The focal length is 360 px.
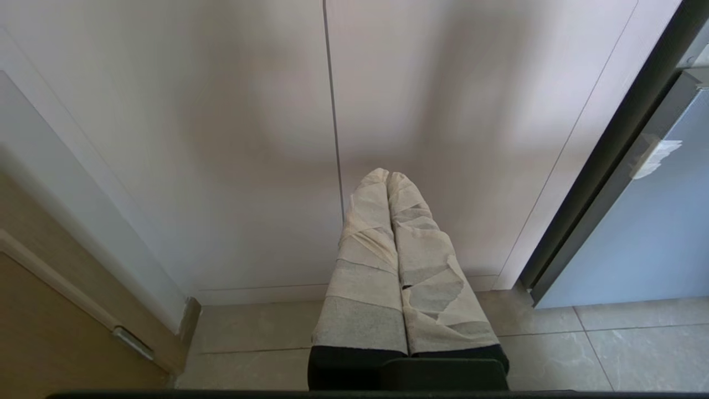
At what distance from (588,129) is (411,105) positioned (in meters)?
0.365

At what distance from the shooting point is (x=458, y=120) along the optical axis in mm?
664

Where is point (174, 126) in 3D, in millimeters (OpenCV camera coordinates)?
(-306, -129, 632)

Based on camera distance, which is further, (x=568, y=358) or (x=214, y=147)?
(x=568, y=358)

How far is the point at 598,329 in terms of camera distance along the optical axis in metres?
1.079

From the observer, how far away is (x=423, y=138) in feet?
2.265

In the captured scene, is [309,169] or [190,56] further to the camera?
[309,169]

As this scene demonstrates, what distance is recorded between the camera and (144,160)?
26.84 inches

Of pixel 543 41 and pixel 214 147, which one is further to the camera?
pixel 214 147

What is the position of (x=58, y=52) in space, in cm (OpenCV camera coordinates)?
(-41.8, -21.1, 52.4)

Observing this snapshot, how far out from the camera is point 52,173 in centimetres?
60.9

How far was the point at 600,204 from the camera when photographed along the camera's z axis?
781 mm

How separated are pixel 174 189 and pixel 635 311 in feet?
4.396

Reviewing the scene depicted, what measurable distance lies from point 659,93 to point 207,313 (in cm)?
121.5

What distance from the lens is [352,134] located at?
67.5 cm

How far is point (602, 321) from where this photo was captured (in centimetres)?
109.3

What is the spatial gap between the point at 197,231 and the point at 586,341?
1.123 m

